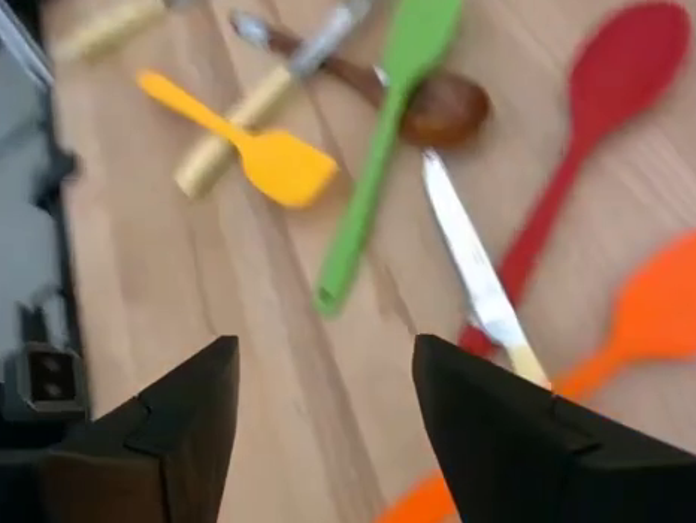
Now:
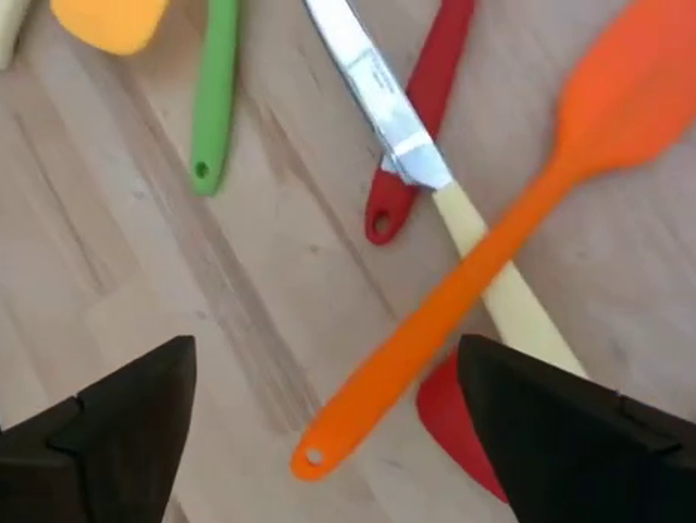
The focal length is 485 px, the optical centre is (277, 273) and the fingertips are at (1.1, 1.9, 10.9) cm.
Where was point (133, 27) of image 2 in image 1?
[301, 190]
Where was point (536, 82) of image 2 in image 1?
[601, 283]
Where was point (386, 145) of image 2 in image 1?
[474, 305]
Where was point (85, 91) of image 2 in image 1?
[249, 224]
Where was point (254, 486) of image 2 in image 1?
out of view
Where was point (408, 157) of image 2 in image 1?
[491, 317]
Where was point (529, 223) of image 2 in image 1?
[586, 388]
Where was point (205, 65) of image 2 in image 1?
[343, 224]
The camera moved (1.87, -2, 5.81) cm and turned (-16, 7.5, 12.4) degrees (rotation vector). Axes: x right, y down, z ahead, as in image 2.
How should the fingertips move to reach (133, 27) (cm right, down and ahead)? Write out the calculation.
Same point in image 1: (301, 190)
Lens distortion: small
Without the rotation = (301, 190) rotated by (16, -7.5, -12.4) degrees = (201, 43)
Disparity in x = 201 − 133 = 68 px
Pixels from centre = 201 − 277 = -76 px
Depth = (focal length × move right − pixels from centre × move ahead) ÷ disparity = (485 × 1.87 − (-76) × 5.81) ÷ 68 = (906.95 − (-441.56)) ÷ 68 = 1348.51 ÷ 68 = 19.8 cm
Right of the camera = (x − centre x) × depth ÷ focal length = (133 − 277) × 19.8 ÷ 485 = -5.9 cm
Down from the camera = (y − centre y) × depth ÷ focal length = (27 − 273) × 19.8 ÷ 485 = -10.0 cm
From the fingertips = (right, down, depth) − fingertips = (-5.9, -10.0, 19.8) − (1.1, 1.9, 10.9) = (-7.0, -11.9, 8.9) cm
Is that point where the fingertips would close? no
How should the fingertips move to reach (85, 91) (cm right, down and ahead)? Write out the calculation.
Same point in image 1: (249, 224)
Lens distortion: small
Without the rotation = (249, 224) rotated by (16, -7.5, -12.4) degrees = (154, 93)
Disparity in x = 154 − 85 = 69 px
Pixels from centre = 154 − 277 = -123 px
Depth = (focal length × move right − pixels from centre × move ahead) ÷ disparity = (485 × 1.87 − (-123) × 5.81) ÷ 69 = (906.95 − (-714.63)) ÷ 69 = 1621.58 ÷ 69 = 23.5 cm
Right of the camera = (x − centre x) × depth ÷ focal length = (85 − 277) × 23.5 ÷ 485 = -9.3 cm
Down from the camera = (y − centre y) × depth ÷ focal length = (91 − 273) × 23.5 ÷ 485 = -8.8 cm
From the fingertips = (right, down, depth) − fingertips = (-9.3, -8.8, 23.5) − (1.1, 1.9, 10.9) = (-10.4, -10.7, 12.6) cm
Is that point where the fingertips would close? no
